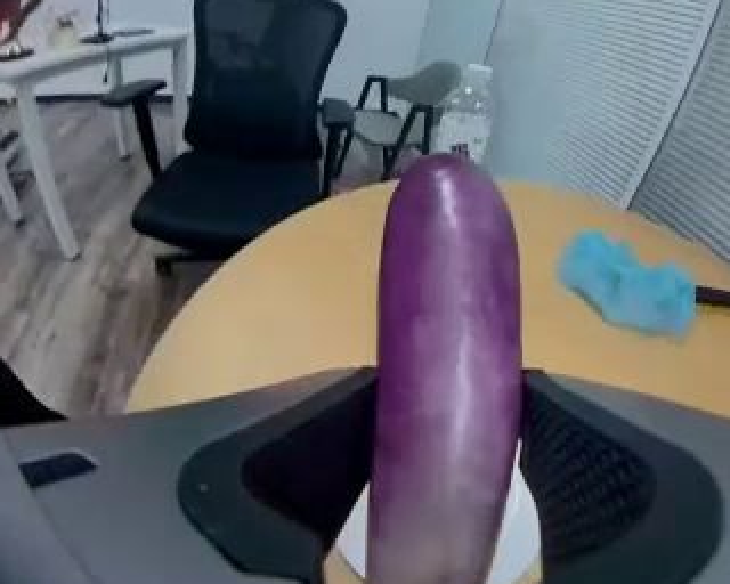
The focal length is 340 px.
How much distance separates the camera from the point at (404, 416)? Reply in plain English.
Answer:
Somewhere near 3.7 inches.
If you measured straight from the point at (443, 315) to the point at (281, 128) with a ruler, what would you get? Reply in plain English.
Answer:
roughly 46.3 inches
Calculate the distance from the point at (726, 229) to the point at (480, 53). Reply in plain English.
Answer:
About 57.2 inches apart.
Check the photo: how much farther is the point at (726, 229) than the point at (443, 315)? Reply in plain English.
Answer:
About 16.1 inches further away.
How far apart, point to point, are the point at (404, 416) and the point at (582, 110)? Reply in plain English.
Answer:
I get 47.6 inches.
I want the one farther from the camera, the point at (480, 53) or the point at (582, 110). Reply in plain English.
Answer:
the point at (480, 53)
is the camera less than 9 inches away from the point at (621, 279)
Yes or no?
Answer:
No
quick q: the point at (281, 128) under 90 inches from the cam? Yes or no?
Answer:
Yes
